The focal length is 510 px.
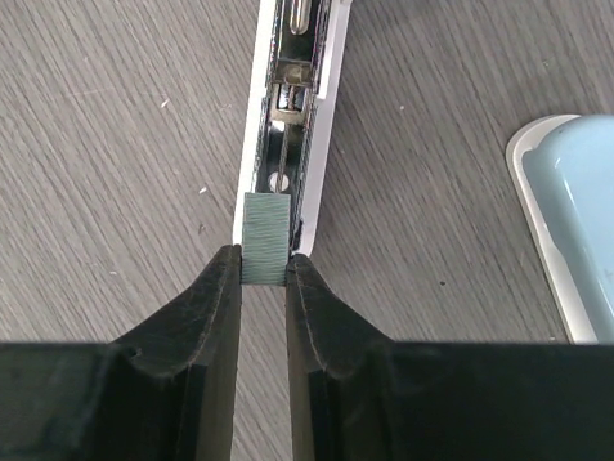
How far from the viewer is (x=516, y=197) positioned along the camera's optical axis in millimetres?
187

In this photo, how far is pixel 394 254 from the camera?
192 millimetres

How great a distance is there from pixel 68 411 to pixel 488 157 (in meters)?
0.17

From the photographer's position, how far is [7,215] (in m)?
0.19

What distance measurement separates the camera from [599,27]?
6.76 inches

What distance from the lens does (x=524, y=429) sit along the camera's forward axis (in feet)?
0.11

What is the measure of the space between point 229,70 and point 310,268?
8.6 centimetres

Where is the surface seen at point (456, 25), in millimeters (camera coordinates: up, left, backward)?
(70, -51, -171)

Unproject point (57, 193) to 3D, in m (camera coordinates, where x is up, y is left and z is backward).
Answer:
(0.014, 0.096, -0.186)

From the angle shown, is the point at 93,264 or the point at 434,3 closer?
the point at 434,3

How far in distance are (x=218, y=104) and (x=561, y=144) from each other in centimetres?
11.1

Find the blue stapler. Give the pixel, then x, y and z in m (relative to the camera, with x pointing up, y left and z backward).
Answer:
(605, 227), at (0.001, -0.084, -0.148)

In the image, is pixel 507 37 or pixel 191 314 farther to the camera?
pixel 507 37

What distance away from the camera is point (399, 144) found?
0.18 metres

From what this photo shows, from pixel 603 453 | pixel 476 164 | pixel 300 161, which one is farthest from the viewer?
pixel 476 164

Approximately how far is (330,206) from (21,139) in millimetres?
119

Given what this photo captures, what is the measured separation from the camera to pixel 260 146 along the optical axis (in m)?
0.16

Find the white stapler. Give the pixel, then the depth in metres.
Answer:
(303, 35), 0.139 metres

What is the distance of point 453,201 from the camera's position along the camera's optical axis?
187 millimetres
